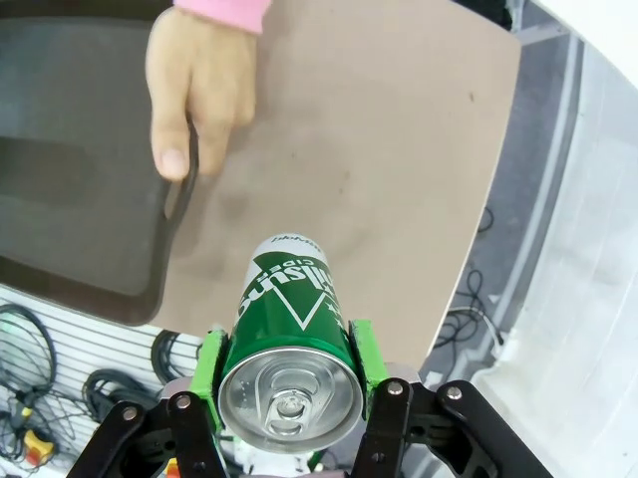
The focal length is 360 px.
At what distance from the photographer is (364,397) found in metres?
0.112

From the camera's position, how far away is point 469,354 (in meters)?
1.695

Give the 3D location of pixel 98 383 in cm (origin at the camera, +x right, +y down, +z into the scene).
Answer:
(-48.9, 30.1, 65.6)

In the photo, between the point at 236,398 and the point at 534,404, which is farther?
the point at 534,404

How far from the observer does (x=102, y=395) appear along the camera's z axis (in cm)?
64.3

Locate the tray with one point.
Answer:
(81,198)

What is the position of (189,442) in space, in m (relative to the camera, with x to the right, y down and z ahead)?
(-0.034, 0.051, 0.081)

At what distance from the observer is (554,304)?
141.2 centimetres

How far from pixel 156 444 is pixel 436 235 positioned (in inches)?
19.59

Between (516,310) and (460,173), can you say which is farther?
(516,310)

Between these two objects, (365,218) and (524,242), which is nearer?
(365,218)

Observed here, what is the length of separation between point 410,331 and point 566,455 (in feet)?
3.900

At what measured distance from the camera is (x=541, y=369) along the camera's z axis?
4.507ft

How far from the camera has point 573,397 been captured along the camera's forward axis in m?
1.139

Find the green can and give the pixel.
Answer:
(288, 339)

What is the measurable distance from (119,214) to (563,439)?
1.639 m

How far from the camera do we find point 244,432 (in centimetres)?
11.3

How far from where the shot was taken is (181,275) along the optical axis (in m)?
0.487

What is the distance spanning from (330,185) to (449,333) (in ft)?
4.581
